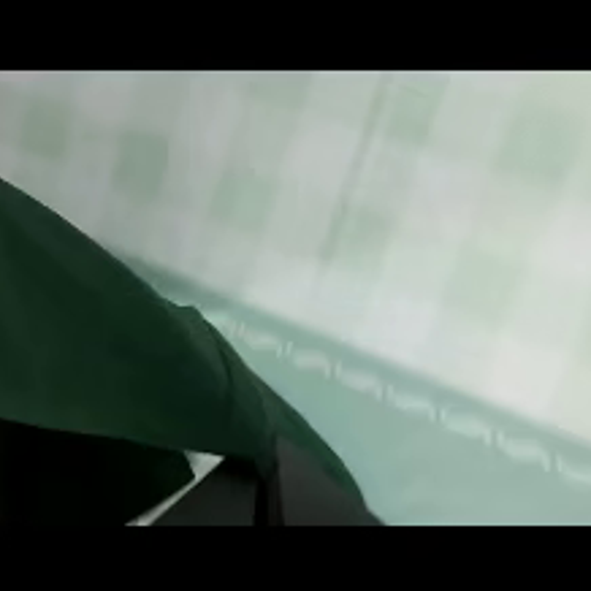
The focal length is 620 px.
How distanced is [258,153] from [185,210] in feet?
0.207

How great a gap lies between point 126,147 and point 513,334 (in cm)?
27.7

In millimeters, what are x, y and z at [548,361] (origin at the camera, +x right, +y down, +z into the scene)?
(148, 39, 372)

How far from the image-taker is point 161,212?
1.385 ft

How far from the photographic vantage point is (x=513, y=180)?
363mm

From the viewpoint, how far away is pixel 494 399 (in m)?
0.383

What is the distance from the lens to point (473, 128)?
14.37 inches

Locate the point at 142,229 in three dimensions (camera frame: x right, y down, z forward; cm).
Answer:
(-10.6, -4.6, 42.8)

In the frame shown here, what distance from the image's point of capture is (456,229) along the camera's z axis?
37.5 cm

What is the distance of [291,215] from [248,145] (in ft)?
0.172

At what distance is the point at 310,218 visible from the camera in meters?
0.397

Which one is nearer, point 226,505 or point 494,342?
point 226,505

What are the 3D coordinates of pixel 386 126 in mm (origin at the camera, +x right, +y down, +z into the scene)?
(53, -100, 377)

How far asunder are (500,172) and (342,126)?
0.095 meters

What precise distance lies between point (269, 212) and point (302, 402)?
5.03 inches

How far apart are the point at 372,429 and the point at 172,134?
0.769 ft

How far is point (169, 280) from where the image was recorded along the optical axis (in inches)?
16.88

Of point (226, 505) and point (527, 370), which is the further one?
point (527, 370)

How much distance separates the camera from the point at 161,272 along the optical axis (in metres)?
0.430

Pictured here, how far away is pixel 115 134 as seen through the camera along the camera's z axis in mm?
422
